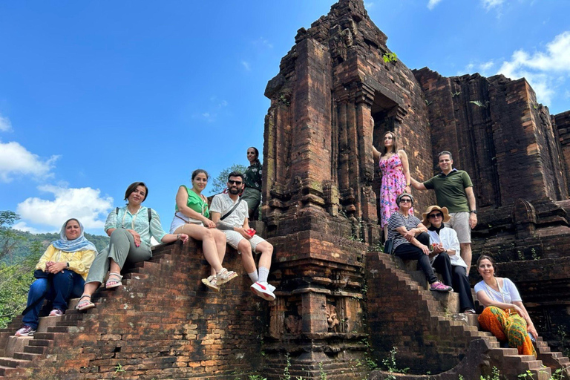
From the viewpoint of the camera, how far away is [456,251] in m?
7.09

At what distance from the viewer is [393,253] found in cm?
734

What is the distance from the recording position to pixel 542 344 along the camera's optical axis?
20.9ft

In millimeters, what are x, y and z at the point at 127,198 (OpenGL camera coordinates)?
(-2282, -123, -6402)

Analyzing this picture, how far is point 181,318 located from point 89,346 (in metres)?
1.26

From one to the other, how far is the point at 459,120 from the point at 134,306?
34.9 ft

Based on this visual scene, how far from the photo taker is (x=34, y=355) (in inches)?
186

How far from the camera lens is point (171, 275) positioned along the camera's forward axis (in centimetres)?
602

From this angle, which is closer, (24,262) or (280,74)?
(280,74)

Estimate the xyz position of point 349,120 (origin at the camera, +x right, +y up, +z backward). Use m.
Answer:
(1.42, 1.52, -9.66)

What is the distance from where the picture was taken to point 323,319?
6.57 m

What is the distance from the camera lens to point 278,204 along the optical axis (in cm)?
852

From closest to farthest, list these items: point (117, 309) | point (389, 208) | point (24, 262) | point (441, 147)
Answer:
point (117, 309) → point (389, 208) → point (441, 147) → point (24, 262)

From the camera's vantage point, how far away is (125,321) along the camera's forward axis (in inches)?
213

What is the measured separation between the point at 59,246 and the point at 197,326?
7.20 feet

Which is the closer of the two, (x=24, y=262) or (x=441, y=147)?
(x=441, y=147)

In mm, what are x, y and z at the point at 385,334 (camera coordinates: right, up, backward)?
(1540, -2211, -6777)

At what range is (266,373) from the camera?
6.56m

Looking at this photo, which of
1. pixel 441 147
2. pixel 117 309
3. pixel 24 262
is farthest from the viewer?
pixel 24 262

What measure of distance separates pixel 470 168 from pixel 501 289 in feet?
21.7

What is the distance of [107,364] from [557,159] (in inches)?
495

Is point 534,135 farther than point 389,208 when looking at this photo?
Yes

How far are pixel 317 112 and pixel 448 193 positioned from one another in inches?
122
